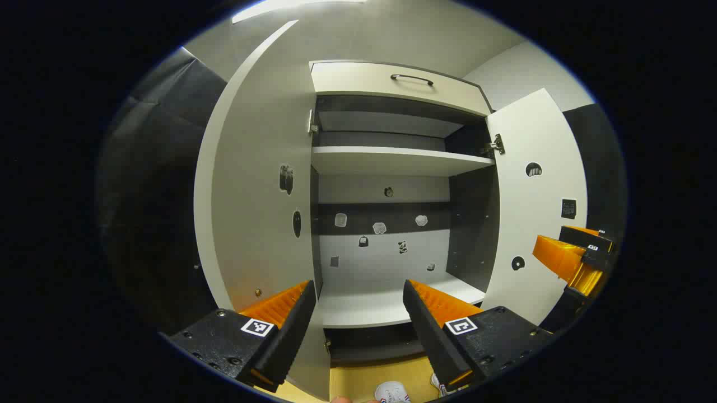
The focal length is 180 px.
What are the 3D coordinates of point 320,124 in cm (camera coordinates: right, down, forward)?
(-12.5, -29.9, 52.2)

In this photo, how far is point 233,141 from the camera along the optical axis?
0.293 ft

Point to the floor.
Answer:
(358, 380)

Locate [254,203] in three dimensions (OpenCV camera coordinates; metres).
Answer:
(-0.082, -0.002, 0.124)

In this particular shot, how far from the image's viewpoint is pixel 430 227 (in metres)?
0.626

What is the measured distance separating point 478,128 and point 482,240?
401 millimetres

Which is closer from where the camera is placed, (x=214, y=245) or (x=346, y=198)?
(x=214, y=245)

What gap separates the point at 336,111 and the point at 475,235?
0.602m

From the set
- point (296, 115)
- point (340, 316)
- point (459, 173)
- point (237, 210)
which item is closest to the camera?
point (237, 210)

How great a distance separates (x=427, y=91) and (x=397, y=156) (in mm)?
235

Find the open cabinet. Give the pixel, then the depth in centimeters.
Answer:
(392, 162), 44.7 centimeters

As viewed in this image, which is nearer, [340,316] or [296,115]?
[296,115]

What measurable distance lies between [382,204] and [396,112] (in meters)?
0.346

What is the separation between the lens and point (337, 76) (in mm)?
342

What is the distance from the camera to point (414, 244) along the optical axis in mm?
619

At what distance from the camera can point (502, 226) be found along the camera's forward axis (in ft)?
1.195

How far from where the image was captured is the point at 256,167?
12.7cm

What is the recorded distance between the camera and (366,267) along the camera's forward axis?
603mm

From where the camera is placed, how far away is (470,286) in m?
0.457
